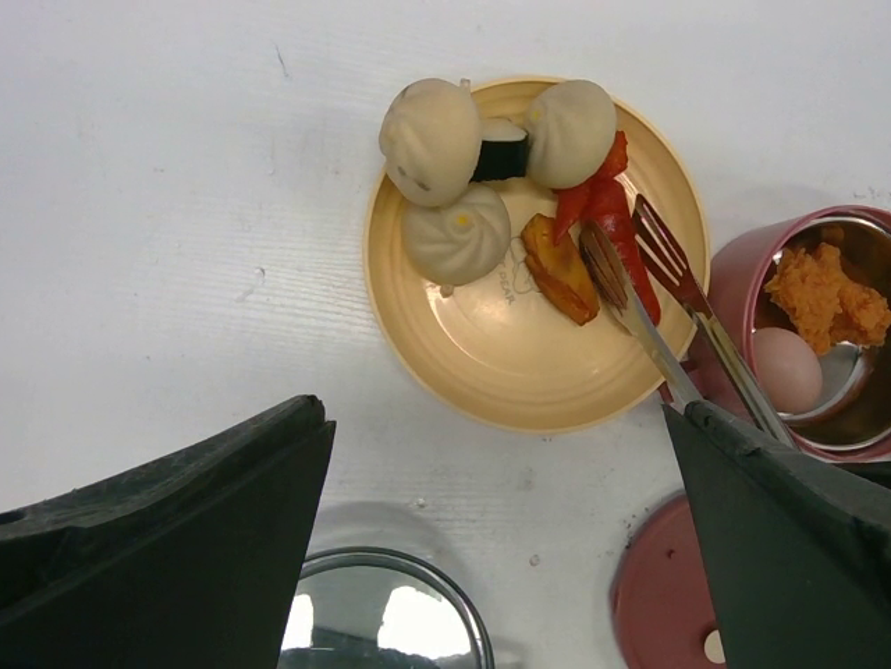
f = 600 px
Right or left: which way to slide the gripper toward the yellow plate at (493, 350)?
Left
Question for the scene: gripper goes 2.8 in ahead in its facing direction — is the yellow plate at (493, 350) still beyond it? Write 1 for yes and 0 for no.
1
